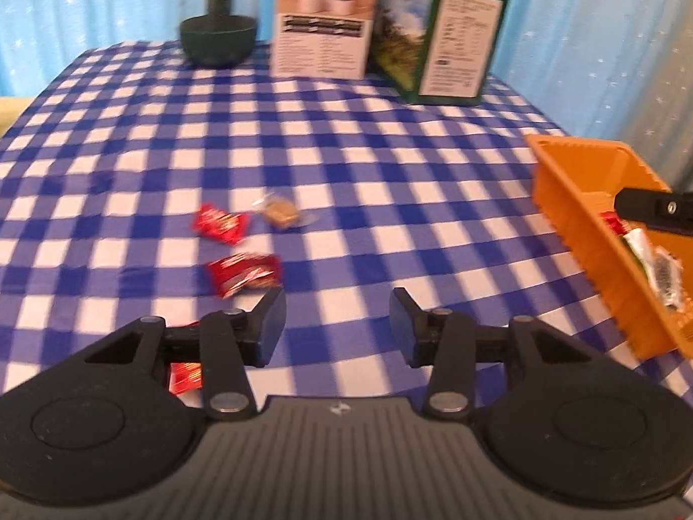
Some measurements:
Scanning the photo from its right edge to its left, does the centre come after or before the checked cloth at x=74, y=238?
Before.

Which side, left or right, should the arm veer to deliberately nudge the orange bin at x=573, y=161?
Right.

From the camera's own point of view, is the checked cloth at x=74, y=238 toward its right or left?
Left.

